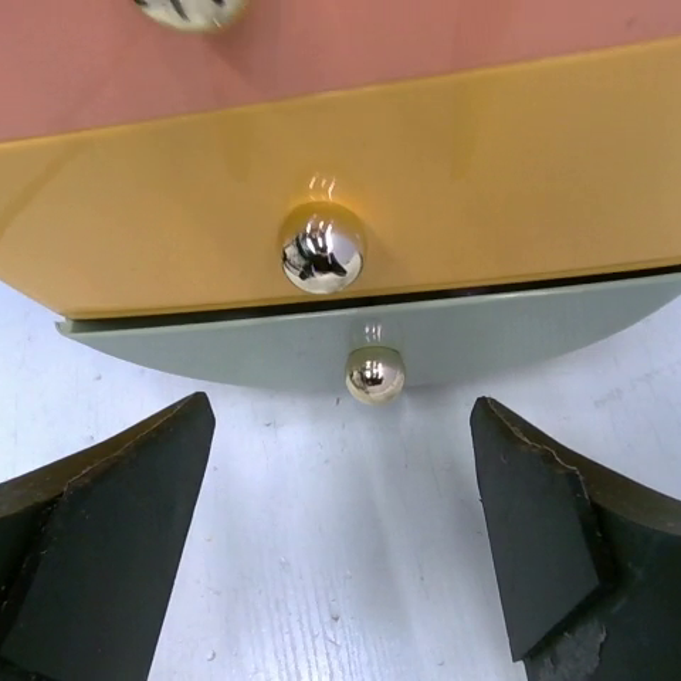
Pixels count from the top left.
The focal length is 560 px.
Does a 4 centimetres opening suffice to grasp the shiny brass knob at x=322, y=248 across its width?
yes
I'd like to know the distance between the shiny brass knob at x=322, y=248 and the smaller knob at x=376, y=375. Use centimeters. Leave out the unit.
6.7
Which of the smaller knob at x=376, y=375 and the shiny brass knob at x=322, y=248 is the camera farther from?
smaller knob
